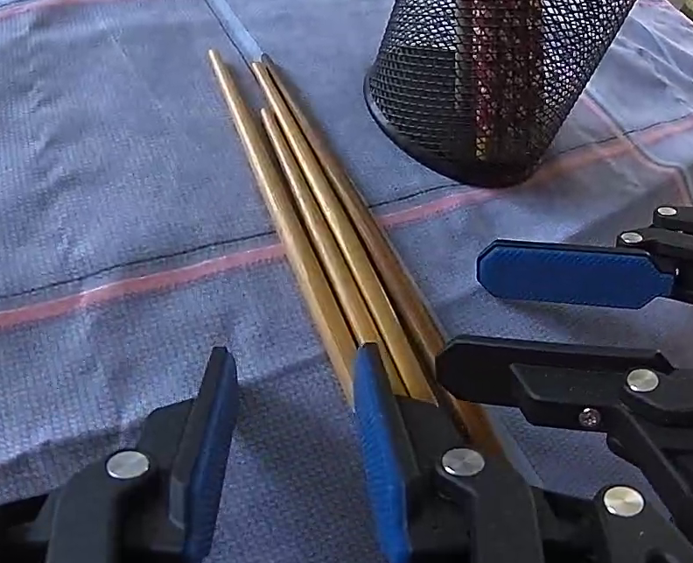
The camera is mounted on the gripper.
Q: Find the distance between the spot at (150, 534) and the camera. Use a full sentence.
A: From the lens, the spot at (150, 534) is about 0.070 metres away.
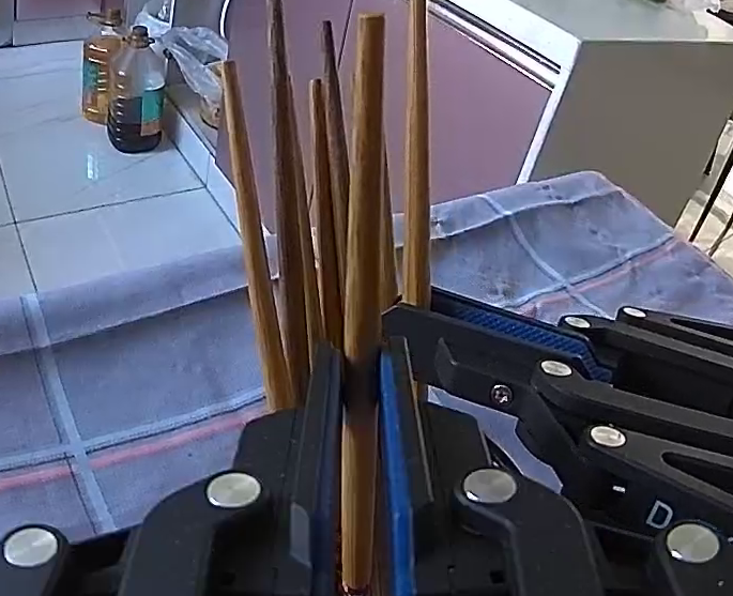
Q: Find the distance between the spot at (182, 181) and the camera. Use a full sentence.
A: From the lens, the spot at (182, 181) is about 1.696 metres away.
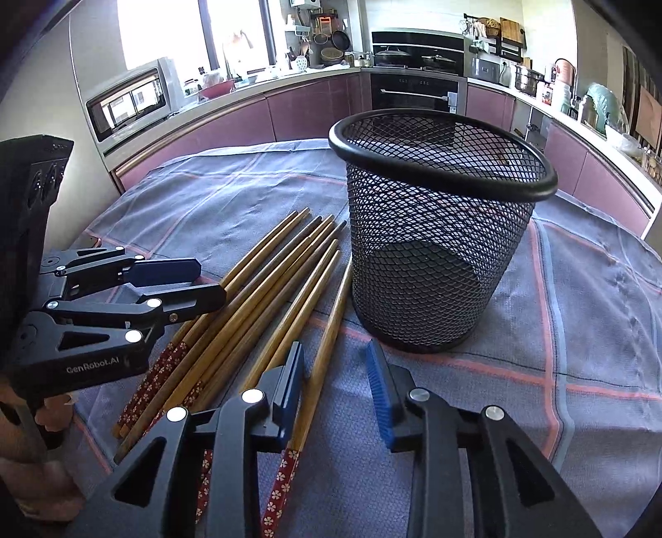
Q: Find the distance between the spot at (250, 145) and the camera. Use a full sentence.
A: From the lens, the spot at (250, 145) is about 0.888 metres away.
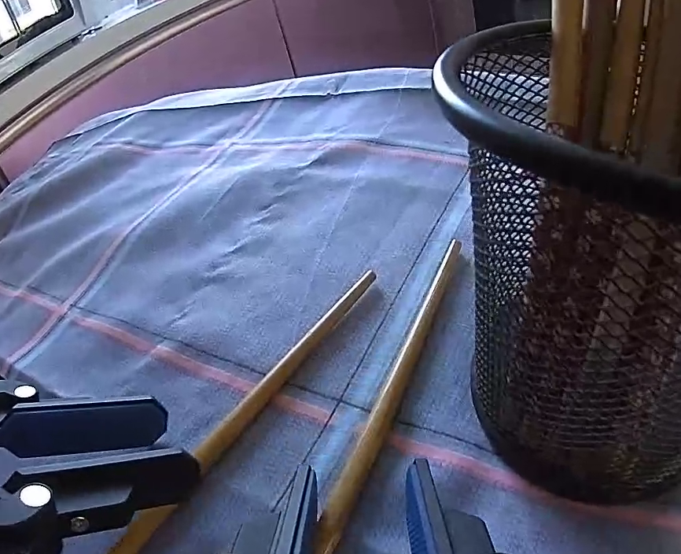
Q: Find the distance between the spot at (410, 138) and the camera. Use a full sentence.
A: From the lens, the spot at (410, 138) is about 0.260 metres away.
